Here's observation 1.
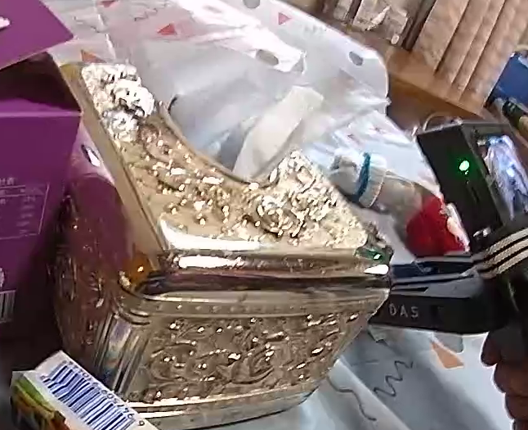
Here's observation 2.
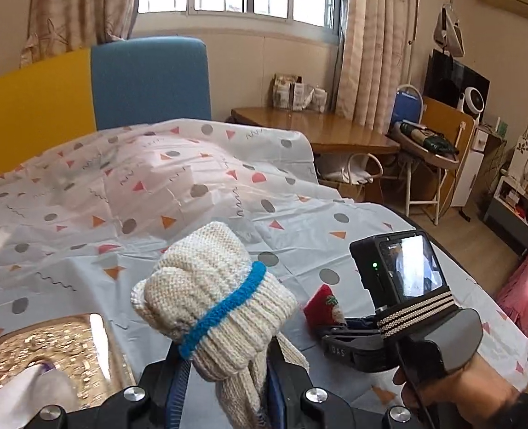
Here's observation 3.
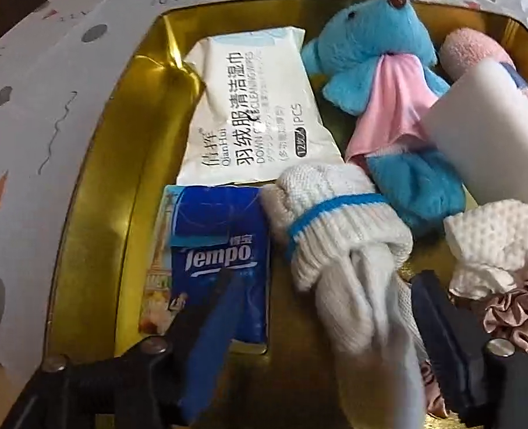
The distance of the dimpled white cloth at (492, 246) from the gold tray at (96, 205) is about 17.3 cm.
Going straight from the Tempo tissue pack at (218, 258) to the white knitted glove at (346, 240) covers 5.3 cm.
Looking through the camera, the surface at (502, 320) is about 10.6 cm away.
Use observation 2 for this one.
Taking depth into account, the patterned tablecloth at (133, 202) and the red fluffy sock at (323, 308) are 38.4 cm apart.
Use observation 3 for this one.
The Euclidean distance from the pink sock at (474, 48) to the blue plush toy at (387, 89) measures 9.7 cm.
